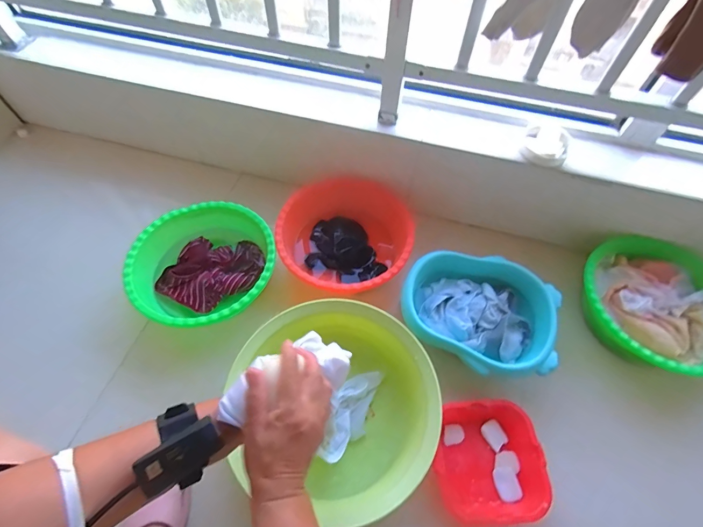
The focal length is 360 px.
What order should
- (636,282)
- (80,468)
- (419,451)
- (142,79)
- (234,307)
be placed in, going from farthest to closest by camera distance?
1. (142,79)
2. (636,282)
3. (234,307)
4. (419,451)
5. (80,468)

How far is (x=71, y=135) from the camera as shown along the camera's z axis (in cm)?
115.8

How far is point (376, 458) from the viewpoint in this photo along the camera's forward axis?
0.620m

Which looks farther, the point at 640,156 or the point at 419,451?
the point at 640,156

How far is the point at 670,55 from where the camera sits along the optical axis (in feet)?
1.828

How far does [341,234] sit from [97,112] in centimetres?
84.3

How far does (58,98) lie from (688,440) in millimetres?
2086

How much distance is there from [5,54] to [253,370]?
1147 millimetres

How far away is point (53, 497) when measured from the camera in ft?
0.896

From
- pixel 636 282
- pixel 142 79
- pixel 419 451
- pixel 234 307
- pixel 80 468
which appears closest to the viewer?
pixel 80 468

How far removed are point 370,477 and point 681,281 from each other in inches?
30.84

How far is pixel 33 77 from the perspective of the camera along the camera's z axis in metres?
0.980

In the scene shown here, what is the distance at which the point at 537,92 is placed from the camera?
2.194 ft

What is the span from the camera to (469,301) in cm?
76.2

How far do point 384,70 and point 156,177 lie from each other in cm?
95.5

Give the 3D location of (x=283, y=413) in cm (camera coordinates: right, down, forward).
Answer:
(-6.6, 14.4, 33.9)

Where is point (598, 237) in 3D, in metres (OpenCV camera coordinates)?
(0.579, -0.059, 0.837)

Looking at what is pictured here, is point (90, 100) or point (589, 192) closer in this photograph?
point (589, 192)

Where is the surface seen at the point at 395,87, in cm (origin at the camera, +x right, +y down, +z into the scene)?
(9.0, -36.1, 73.5)

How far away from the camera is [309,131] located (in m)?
0.876

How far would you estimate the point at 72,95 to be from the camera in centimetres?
102.1

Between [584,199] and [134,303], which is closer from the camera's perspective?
[134,303]

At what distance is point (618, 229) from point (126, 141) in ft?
4.596
